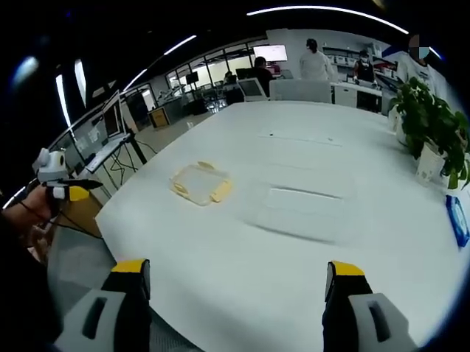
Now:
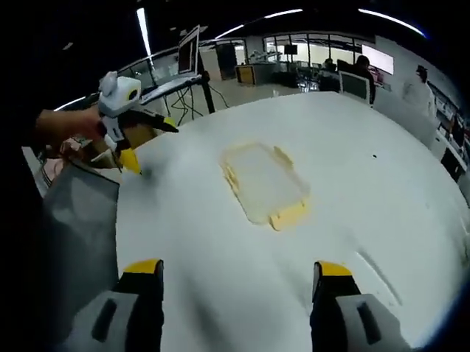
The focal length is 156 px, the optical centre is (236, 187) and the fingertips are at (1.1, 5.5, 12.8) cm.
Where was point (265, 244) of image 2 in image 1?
[214, 211]
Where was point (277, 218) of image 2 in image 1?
[215, 194]
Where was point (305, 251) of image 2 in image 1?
[239, 203]
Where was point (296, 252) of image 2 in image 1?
[234, 206]
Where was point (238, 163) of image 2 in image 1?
[182, 180]
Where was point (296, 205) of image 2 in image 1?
[222, 184]
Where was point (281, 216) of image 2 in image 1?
[217, 193]
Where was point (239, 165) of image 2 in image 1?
[183, 181]
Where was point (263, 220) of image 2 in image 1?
[208, 201]
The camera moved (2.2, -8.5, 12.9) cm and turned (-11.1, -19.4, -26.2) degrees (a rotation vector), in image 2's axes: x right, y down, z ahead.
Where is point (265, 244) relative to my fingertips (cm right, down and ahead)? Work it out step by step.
Same point in image 1: (214, 211)
Lens distortion: too large to triangulate
Depth ≈ 18.7 cm
Right of the camera ≈ 3.7 cm
Down from the camera ≈ 7.3 cm
Offset = (right, down, depth) - fingertips = (3.7, 7.3, 18.7) - (1.1, 5.5, 12.8) = (2.6, 1.8, 5.9) cm
If I closed now, would that point be between the fingertips? no
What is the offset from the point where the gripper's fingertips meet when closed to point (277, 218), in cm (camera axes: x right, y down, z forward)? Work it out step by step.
Same point in image 1: (215, 194)
Lens distortion: small
With the camera's turn undone = (215, 194) rotated by (11.1, 19.4, 26.2) degrees = (273, 166)
Shift in y = 166 - 218 = -52 px
Pixels from centre = 166 - 187 = -21 px
Depth = (focal length * move down - pixels from centre * move ahead) / shift = (156 * (-8.5) - (-21) * 12.9) / (-52) = (-1326 - (-270.9)) / (-52) = -1055.1 / (-52) = 20.3 cm
Right of the camera ≈ 5.6 cm
Down from the camera ≈ 4.2 cm
Offset = (right, down, depth) - fingertips = (5.6, 4.2, 20.3) - (1.1, 5.5, 12.8) = (4.5, -1.3, 7.5) cm
If I closed now, would that point be between the fingertips? no
